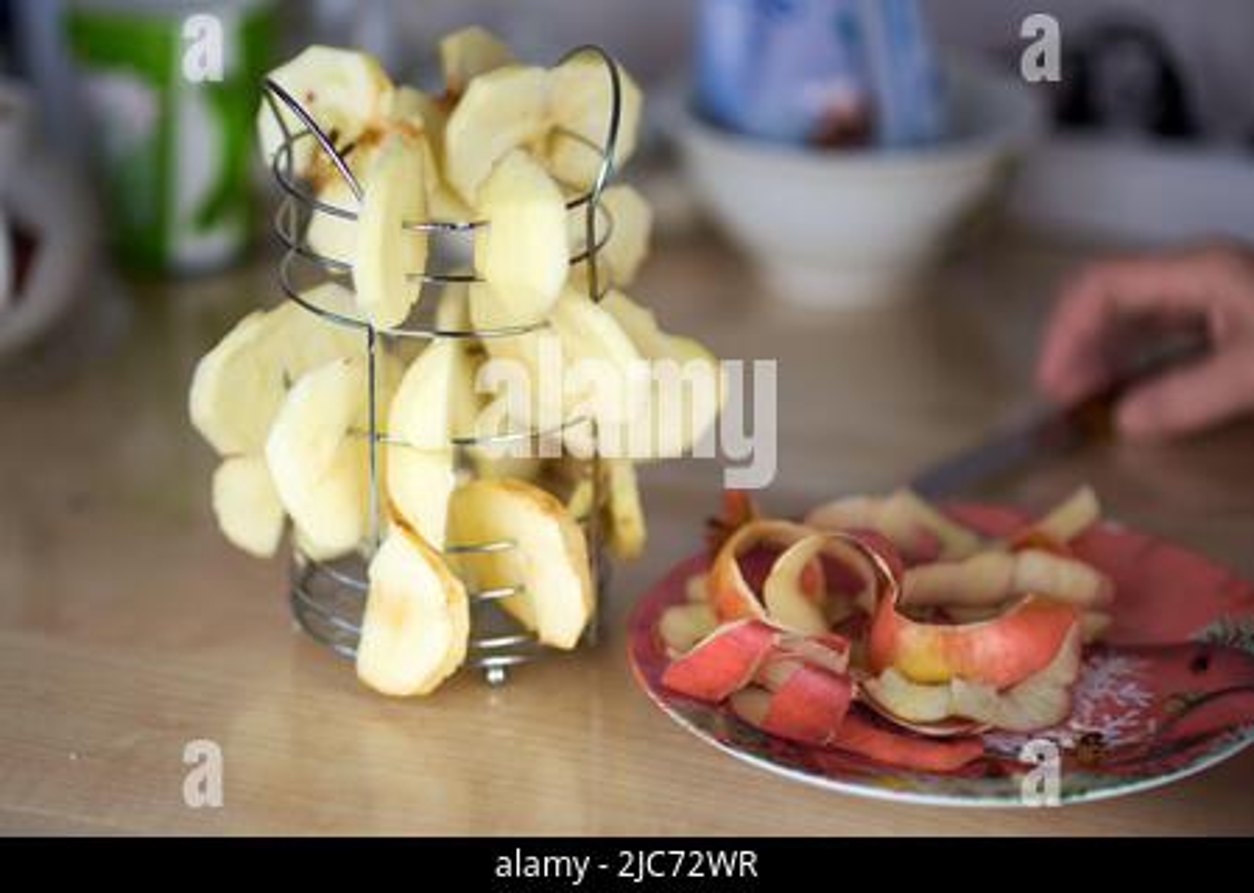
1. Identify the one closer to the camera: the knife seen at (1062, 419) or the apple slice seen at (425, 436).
apple slice
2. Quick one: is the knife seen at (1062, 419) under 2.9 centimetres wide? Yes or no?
yes
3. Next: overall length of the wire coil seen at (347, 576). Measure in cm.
19.4
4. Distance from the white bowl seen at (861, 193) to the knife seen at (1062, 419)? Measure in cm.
12.5
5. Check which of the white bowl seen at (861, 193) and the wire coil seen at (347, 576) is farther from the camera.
white bowl
